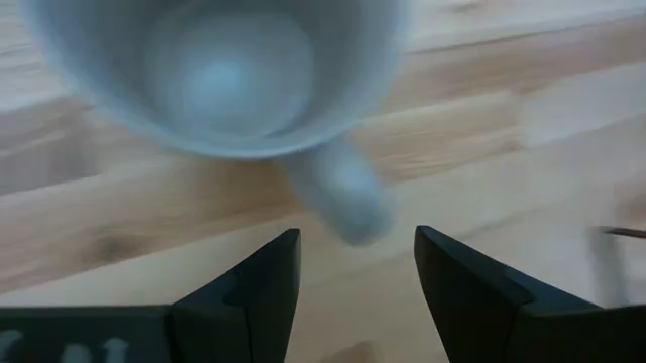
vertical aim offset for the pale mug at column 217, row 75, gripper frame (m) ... 0.051 up
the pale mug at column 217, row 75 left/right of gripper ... left
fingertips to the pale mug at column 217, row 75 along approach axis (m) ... 0.086
